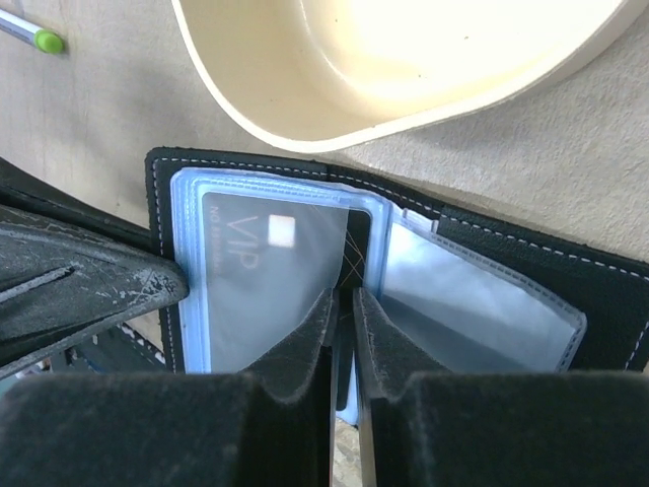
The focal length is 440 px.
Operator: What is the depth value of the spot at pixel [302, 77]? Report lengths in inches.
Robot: 4.9 inches.
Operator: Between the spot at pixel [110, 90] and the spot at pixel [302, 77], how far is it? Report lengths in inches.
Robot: 5.3 inches.
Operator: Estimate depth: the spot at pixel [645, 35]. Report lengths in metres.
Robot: 0.086 metres.
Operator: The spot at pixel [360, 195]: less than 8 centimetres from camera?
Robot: Nope.
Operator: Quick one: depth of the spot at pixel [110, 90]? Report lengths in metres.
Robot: 0.215 metres.
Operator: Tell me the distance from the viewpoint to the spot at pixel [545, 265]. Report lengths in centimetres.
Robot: 11.0 centimetres.
